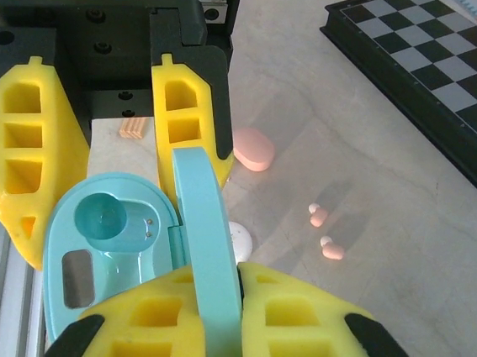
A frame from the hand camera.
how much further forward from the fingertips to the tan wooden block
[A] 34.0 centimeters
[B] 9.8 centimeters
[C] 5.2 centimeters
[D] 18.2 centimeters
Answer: A
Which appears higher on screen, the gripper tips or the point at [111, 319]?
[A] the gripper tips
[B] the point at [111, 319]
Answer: A
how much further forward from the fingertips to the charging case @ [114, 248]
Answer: 0.6 centimeters
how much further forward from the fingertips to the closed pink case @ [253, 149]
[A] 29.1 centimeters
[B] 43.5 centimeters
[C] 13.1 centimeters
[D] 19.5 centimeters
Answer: A
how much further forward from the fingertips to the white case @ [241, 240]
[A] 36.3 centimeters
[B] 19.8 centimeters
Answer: B
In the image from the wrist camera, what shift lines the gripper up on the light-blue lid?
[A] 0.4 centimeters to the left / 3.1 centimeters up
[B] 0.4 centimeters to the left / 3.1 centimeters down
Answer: A
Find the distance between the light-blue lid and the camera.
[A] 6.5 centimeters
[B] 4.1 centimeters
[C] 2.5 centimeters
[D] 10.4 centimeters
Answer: A
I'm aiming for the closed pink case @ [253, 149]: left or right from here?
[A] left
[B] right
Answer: B
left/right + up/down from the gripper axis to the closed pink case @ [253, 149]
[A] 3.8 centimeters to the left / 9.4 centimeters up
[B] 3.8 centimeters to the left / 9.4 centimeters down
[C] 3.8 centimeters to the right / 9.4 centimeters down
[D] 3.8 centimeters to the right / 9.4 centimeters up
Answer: C
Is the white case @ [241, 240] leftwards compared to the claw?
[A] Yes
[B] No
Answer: B
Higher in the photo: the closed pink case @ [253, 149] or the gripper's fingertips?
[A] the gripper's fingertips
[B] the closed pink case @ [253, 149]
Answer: B
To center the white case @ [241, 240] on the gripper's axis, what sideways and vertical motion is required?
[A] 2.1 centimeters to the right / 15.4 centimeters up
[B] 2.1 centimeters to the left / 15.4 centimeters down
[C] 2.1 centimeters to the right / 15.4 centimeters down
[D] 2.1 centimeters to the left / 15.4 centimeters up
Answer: C
